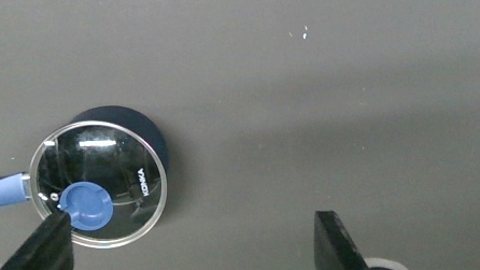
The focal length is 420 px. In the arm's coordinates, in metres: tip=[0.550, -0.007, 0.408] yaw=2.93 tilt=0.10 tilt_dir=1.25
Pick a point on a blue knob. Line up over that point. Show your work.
Blue knob: at (88, 205)
Spot straight below the gripper: (216, 70)
Error right in the picture: about -0.143 m
Error up in the picture: about -0.128 m
Picture right, in the arm's axes = (cos(yaw), sin(yaw)) = (cos(2.93), sin(2.93)) = (-0.978, 0.210)
Picture up, in the arm's axes = (-sin(yaw), cos(yaw)) = (-0.210, -0.978)
Move = error right * picture right + error up * picture up = -0.143 * (-0.978, 0.210) + (-0.128) * (-0.210, -0.978) = (0.167, 0.095) m
Target = tip + move = (0.550, -0.007) + (0.167, 0.095) = (0.717, 0.088) m
Distance to move = sqrt(0.167^2 + 0.095^2) = 0.192 m
Already lined up (within 0.02 m)? 0.192 >= 0.02, so no
